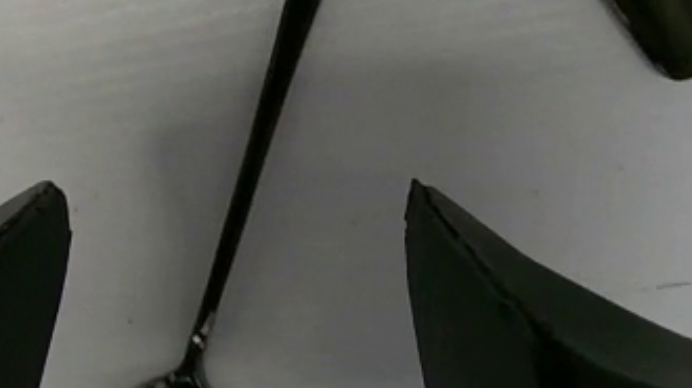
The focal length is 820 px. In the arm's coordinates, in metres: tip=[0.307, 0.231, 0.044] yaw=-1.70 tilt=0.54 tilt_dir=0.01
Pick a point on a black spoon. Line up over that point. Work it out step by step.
Black spoon: pixel (271, 82)
Spot straight below the gripper: (256, 135)
Error right in the image ≈ 0.003 m
Error up in the image ≈ 0.013 m
Image right, in the arm's axes = (cos(yaw), sin(yaw)) = (cos(-1.70), sin(-1.70)) = (-0.129, -0.992)
Image up, in the arm's axes = (-sin(yaw), cos(yaw)) = (0.992, -0.129)
Move = error right × image right + error up × image up = 0.003 × (-0.129, -0.992) + 0.013 × (0.992, -0.129) = (0.013, -0.005) m
Goal = tip + move = (0.307, 0.231) + (0.013, -0.005) = (0.320, 0.226) m
Distance to move = √(0.013² + (-0.005)²) = 0.014 m
Lined up already (within 0.02 m)? 0.014 < 0.02, so yes
